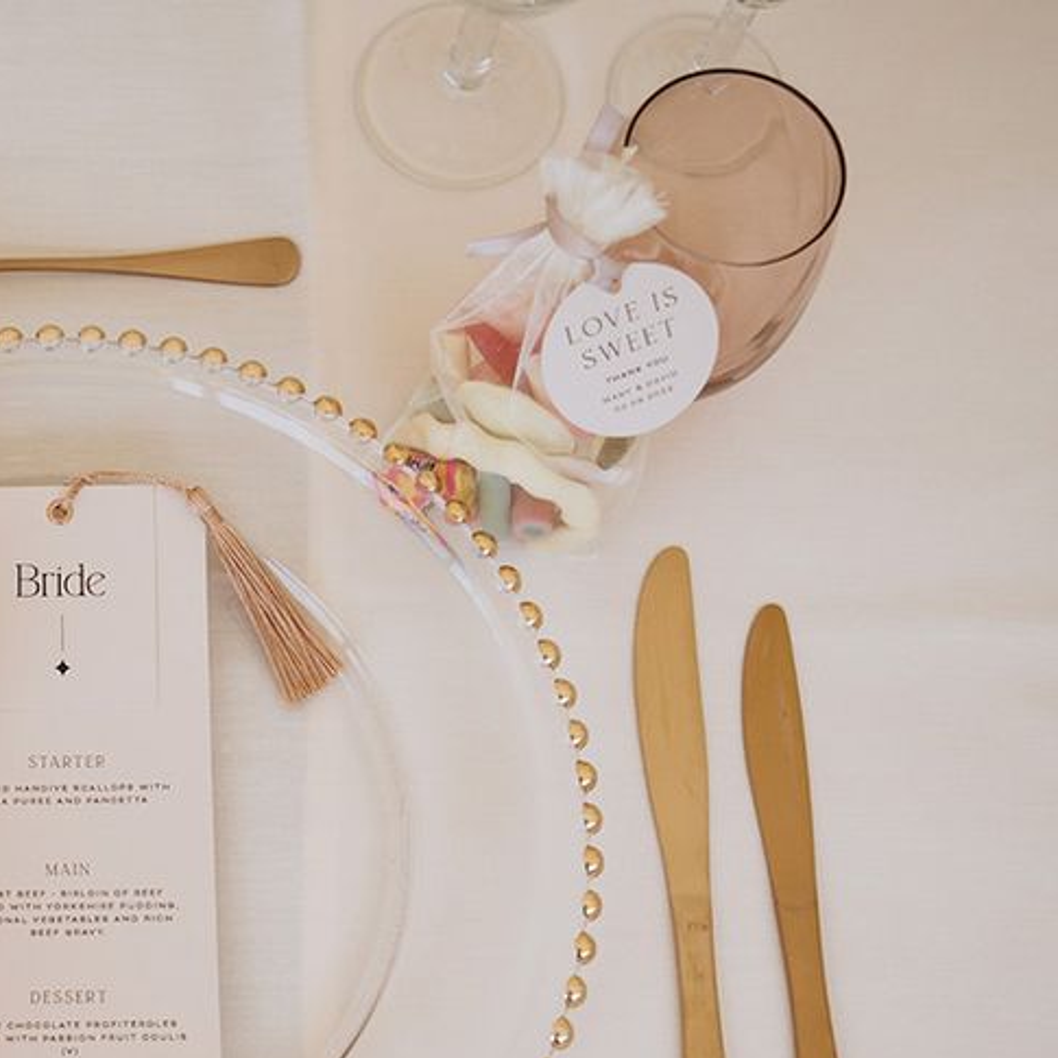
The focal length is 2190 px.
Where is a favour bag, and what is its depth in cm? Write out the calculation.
Pixel: (563, 356)
Opposite edges: (502, 531), (616, 116)
Span in the image = √((616 - 502)² + (531 - 116)²) = 430 px
True span ≈ 12.8 cm
Depth = focal length × true span / span in the image = 2190 × 12.8 / 430 = 65.2 cm
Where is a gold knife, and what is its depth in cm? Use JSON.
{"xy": [692, 919], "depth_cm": 67.9}
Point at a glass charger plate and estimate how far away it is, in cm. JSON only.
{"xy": [310, 854], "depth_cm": 67.5}
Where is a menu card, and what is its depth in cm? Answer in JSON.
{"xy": [70, 838], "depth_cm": 66.1}
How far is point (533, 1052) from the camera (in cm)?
64.7
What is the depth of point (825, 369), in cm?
74.8
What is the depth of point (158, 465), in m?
0.701
